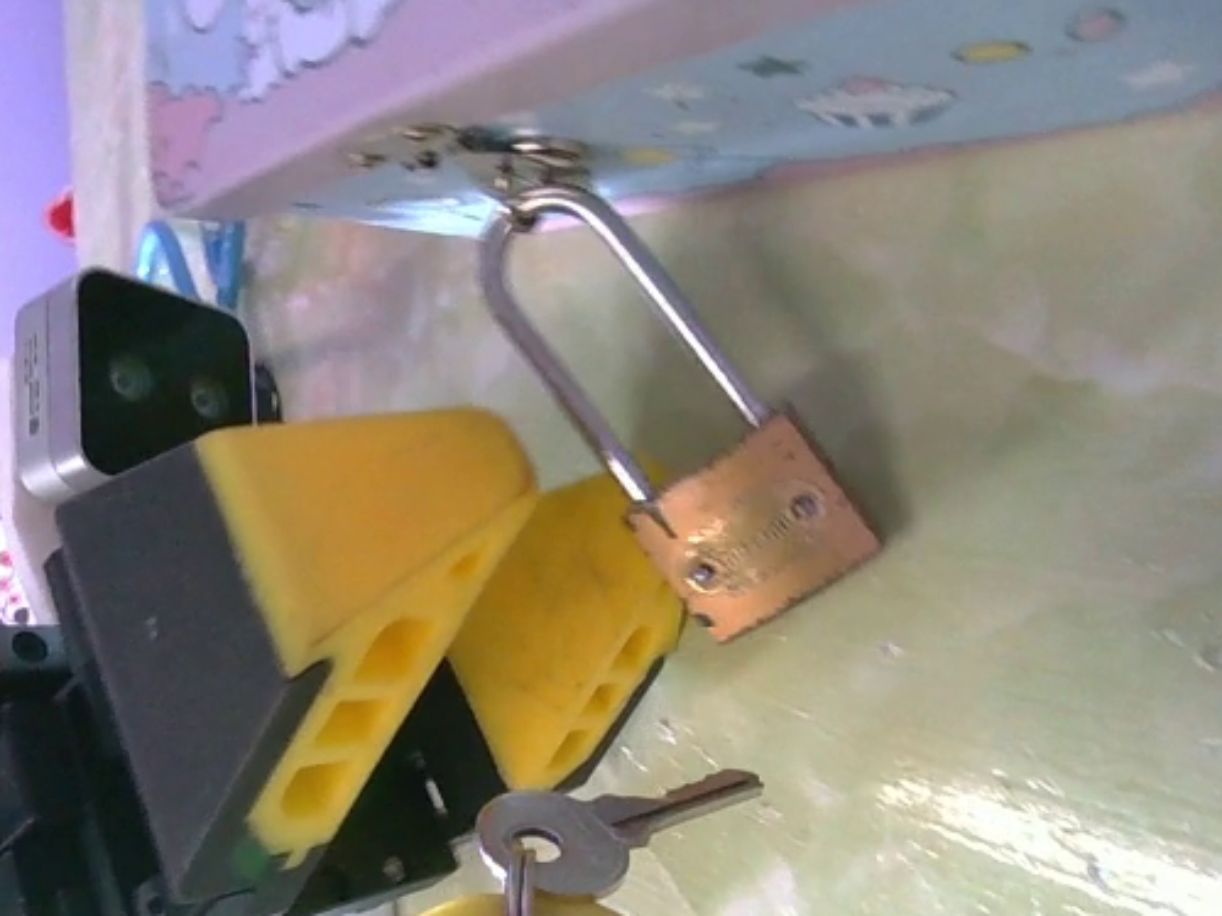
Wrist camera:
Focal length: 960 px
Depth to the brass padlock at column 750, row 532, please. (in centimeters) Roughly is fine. 14 centimeters, roughly.
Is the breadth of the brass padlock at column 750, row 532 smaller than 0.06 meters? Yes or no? Yes.
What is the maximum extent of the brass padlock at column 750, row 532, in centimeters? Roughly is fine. Around 7 centimeters long.
